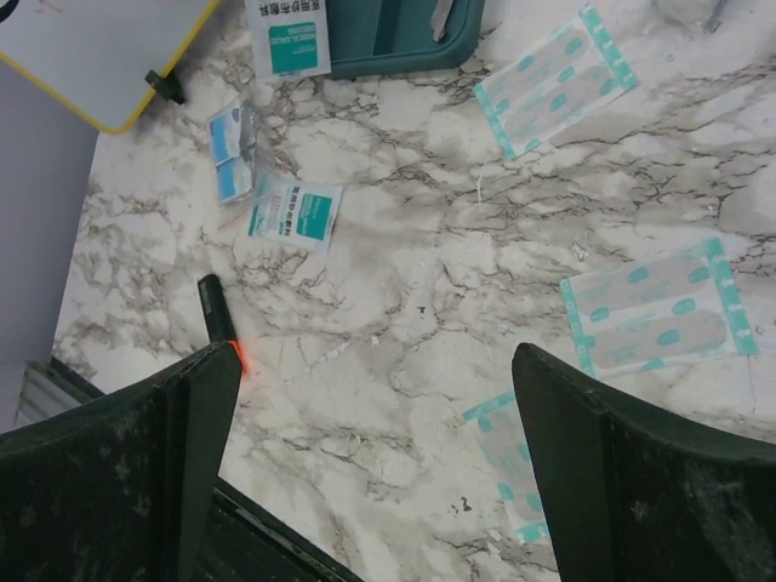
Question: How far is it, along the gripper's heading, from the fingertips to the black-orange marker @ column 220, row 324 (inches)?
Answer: Something like 7.2 inches.

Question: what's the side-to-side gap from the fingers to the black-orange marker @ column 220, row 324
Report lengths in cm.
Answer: Probably 15.2 centimeters to the left.

